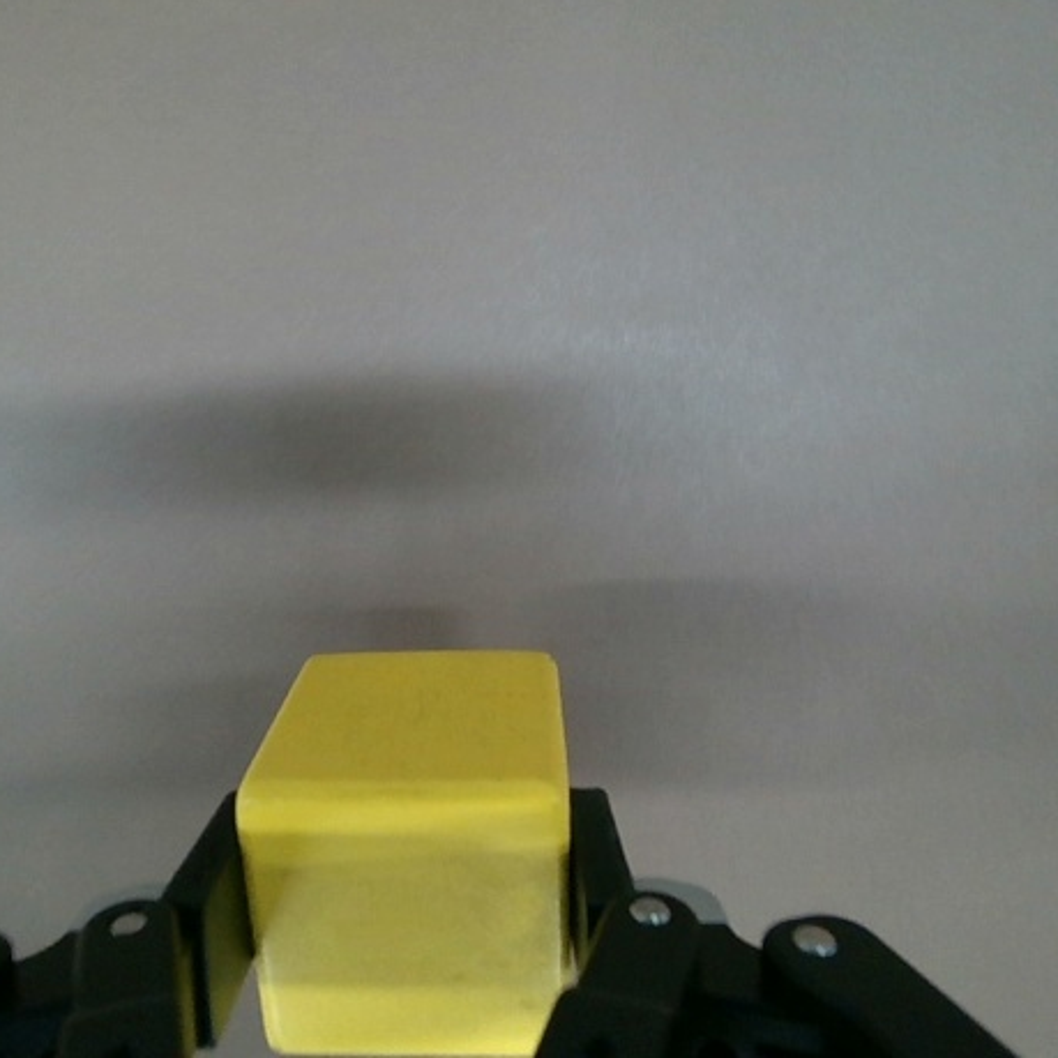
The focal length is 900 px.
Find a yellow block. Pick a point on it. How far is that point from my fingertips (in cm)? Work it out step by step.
Where the fingertips would meet: pixel (414, 833), depth: about 16.4 cm
Yellow block: pixel (404, 798), depth: about 12.9 cm
Ahead = object depth - fingertip depth = 12.9 - 16.4 = -3.5 cm
Right of the fingertips: about 0.1 cm
Down from the fingertips: about -1.8 cm
Distance = sqrt(ahead^2 + right^2 + down^2) = sqrt((-3.5)^2 + 0.1^2 + (-1.8)^2) = 3.9 cm
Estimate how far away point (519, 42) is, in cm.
22.0
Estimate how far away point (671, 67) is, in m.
0.219
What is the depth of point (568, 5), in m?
0.218
